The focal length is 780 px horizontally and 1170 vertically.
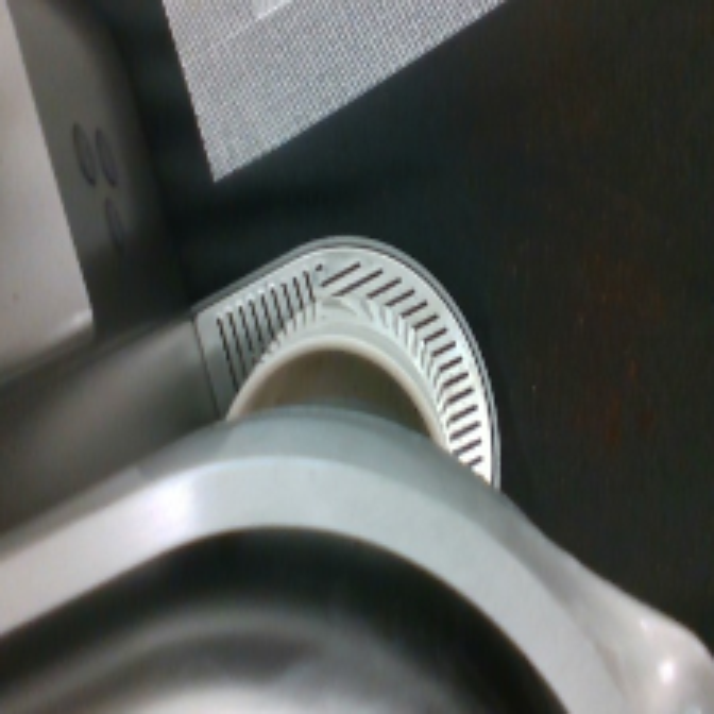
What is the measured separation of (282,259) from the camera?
1.246 ft

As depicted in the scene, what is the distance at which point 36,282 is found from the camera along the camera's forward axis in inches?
10.52

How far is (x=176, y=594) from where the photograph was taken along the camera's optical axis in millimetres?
109

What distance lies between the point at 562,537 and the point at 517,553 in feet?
1.026

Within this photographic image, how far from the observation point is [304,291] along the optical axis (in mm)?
377

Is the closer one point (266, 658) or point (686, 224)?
point (266, 658)

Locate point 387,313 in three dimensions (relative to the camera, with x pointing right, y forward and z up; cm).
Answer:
(0.9, 37.2, 1.4)

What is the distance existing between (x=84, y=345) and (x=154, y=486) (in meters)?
0.169

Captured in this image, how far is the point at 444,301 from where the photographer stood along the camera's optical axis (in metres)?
0.376

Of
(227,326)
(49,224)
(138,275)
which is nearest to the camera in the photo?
(49,224)

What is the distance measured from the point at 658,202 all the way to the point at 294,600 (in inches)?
13.12

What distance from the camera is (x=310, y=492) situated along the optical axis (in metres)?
0.108

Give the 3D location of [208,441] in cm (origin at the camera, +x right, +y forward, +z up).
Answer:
(-2.4, 11.8, -0.8)

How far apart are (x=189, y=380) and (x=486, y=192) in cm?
15.8

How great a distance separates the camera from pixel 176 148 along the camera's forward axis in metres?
0.395

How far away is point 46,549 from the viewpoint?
0.364 feet

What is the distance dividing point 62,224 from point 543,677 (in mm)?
212

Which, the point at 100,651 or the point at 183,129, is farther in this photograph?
the point at 183,129

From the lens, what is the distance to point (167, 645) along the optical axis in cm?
10.5

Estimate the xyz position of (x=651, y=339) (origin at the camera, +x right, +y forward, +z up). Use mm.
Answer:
(143, 397, 6)

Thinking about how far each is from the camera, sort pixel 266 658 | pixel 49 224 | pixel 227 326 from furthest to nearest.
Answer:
pixel 227 326 > pixel 49 224 > pixel 266 658

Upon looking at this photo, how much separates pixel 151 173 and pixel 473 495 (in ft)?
0.995

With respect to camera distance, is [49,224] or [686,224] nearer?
[49,224]
